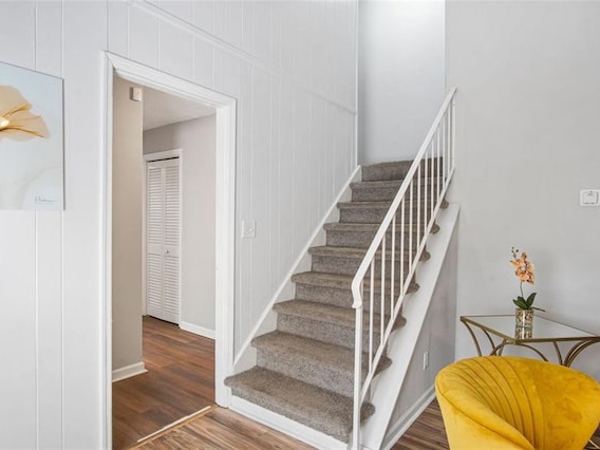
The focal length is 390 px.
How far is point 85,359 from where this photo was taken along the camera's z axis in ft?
6.19

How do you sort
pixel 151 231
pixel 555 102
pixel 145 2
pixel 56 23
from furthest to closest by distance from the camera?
pixel 151 231, pixel 555 102, pixel 145 2, pixel 56 23

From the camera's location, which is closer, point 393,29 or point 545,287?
point 545,287

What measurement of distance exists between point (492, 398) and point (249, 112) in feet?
7.26

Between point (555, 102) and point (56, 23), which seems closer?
point (56, 23)

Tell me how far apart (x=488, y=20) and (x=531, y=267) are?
202 cm

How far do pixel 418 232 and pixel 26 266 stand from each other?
7.33ft

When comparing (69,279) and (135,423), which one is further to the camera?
(135,423)

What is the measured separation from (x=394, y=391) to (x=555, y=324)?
1.16m

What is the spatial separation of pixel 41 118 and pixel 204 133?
273 cm

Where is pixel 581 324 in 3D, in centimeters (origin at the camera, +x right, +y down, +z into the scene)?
(196, 69, 270)

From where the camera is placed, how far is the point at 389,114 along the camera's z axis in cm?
435

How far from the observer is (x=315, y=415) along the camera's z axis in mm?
2112

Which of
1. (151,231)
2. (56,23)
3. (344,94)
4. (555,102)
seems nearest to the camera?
(56,23)

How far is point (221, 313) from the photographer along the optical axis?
8.53ft

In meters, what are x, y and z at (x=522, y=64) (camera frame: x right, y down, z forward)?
(1.69, -1.21, 2.95)

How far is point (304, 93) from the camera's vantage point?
10.7 feet

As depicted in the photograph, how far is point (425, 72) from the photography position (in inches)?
161

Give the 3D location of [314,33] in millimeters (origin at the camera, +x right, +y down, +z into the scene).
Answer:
(122, -1654, 3337)

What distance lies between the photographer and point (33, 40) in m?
1.67

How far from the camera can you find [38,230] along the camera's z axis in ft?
5.58

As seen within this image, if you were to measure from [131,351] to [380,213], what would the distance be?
7.81 feet

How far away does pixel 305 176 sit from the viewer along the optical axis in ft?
10.7
